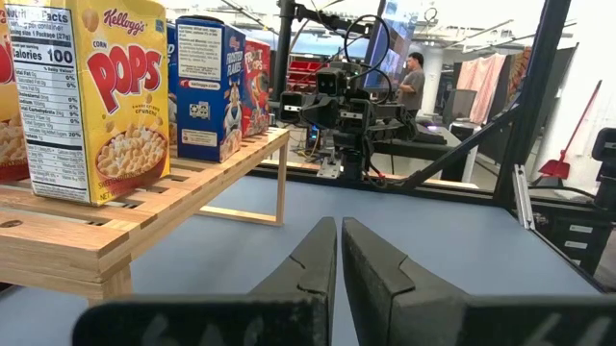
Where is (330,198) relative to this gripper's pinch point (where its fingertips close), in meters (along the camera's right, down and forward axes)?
(0.034, 0.030, 0.570)

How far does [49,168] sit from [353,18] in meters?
1.27

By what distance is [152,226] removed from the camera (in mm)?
175

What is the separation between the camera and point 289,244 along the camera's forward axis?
48.0 centimetres

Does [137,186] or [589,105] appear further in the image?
[589,105]

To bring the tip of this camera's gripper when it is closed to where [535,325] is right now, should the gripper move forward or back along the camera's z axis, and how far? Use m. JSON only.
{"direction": "back", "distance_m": 0.074}

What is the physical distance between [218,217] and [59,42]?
427mm

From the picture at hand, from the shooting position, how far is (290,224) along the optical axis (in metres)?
0.55

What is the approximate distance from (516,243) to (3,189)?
66.5 cm

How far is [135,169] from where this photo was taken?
7.76 inches

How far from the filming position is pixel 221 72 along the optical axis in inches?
10.32

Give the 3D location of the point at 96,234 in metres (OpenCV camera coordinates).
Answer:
(-0.103, 0.028, 0.149)

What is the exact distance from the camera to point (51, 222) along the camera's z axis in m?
0.15

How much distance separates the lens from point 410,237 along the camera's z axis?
21.11 inches

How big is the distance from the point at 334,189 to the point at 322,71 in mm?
271

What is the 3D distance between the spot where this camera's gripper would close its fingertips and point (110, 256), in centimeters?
11.2

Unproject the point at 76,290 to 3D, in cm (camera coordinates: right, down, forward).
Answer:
(-11.0, 5.4, 14.4)

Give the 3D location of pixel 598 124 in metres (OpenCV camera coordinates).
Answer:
(3.183, -0.571, 3.413)

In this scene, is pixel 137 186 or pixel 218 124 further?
pixel 218 124

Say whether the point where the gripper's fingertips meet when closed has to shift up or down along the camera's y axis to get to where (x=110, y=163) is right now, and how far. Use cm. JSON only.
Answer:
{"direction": "up", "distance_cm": 2.6}

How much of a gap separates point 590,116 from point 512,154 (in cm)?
386.6

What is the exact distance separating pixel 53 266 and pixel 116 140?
0.240 ft

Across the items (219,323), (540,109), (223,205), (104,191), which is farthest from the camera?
(540,109)

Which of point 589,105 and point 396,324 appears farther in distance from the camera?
point 589,105

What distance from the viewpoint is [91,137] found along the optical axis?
0.533 ft

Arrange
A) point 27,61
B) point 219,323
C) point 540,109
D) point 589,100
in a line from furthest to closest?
point 589,100 > point 540,109 > point 27,61 > point 219,323

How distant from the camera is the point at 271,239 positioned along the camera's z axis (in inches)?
19.25
